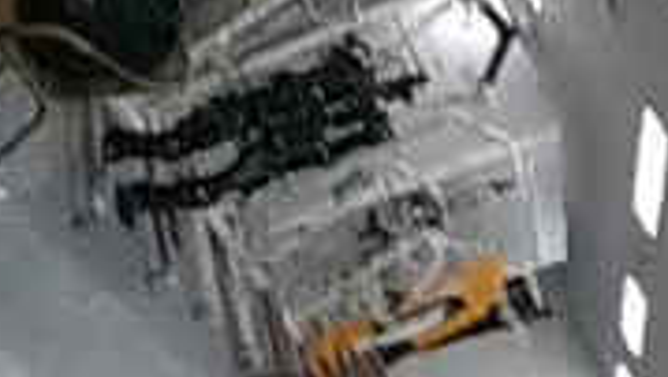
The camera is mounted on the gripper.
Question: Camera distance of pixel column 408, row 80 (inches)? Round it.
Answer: Roughly 128 in.

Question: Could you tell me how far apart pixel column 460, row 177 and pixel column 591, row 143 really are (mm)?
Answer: About 1033 mm apart.

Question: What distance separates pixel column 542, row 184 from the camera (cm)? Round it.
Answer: 731 cm, roughly.

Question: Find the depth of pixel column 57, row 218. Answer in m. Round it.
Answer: Roughly 2.85 m from the viewpoint.

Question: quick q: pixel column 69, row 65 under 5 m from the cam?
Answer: Yes.

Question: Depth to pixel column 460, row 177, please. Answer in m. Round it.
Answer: Close to 6.17 m.

